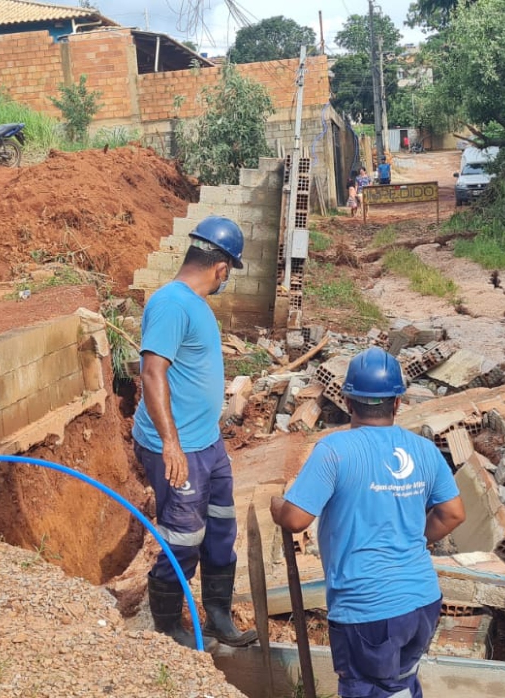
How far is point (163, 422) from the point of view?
3434 mm

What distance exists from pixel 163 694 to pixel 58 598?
838 millimetres

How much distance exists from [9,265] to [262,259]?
3.53 m

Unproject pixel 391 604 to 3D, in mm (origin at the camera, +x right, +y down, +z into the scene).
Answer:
(460, 844, 2709)

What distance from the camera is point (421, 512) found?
9.21ft

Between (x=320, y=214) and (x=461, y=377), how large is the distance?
18129 mm

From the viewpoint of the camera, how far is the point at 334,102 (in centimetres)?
5022

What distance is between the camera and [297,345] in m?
9.88

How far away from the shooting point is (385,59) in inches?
2073

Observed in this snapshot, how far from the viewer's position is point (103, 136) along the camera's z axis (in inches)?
840

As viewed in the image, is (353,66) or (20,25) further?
(353,66)

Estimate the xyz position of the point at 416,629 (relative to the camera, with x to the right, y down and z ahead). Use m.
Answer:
(0.56, 0.95, 2.78)

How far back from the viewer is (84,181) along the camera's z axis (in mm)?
13484

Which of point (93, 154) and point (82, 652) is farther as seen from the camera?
point (93, 154)

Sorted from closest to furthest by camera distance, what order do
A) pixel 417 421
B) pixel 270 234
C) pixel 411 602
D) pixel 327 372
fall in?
pixel 411 602, pixel 417 421, pixel 327 372, pixel 270 234

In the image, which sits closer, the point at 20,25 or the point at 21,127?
the point at 21,127

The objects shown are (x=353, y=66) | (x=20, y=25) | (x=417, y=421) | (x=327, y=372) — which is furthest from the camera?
(x=353, y=66)

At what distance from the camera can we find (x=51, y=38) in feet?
77.0

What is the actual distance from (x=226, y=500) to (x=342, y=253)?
1378 cm

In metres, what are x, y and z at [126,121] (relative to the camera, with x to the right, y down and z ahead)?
(-3.62, -6.52, 23.47)

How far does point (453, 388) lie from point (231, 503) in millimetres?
4708

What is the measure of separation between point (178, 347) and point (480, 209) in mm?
17807

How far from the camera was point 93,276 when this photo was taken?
36.1ft
